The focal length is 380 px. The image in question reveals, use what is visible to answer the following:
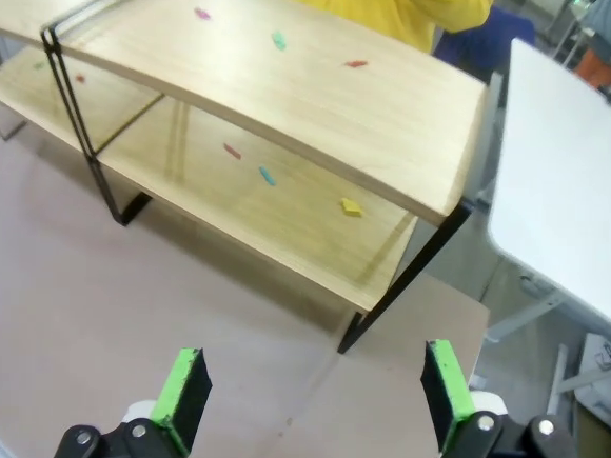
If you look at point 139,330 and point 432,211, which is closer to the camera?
point 432,211

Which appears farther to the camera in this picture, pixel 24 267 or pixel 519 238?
pixel 519 238

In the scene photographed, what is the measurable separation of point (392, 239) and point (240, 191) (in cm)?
18.6

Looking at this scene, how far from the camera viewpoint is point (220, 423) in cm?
44.4

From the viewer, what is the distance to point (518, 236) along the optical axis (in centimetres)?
69.3

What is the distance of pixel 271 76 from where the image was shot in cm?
28.9

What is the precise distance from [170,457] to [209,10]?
1.289ft

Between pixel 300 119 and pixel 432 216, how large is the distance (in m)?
0.114

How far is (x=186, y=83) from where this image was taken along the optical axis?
273 millimetres

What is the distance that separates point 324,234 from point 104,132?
0.336 m

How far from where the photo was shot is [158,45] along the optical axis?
0.298 m

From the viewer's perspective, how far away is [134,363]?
1.533 feet

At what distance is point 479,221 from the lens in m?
1.737

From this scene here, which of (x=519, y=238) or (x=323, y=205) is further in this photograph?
(x=519, y=238)

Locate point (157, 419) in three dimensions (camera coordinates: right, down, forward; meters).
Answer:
(-0.041, 0.052, 0.091)

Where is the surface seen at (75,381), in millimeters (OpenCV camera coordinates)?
(-325, 211, 437)

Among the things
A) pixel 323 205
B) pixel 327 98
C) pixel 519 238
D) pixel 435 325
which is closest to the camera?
pixel 327 98

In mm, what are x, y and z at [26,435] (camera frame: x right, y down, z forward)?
(-398, 287, 378)

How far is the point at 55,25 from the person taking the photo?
28.5cm

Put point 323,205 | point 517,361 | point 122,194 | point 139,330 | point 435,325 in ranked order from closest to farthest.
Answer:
point 323,205, point 139,330, point 435,325, point 122,194, point 517,361

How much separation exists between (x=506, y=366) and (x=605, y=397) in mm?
591

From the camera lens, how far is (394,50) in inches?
13.48

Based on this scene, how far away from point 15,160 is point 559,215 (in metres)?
1.199
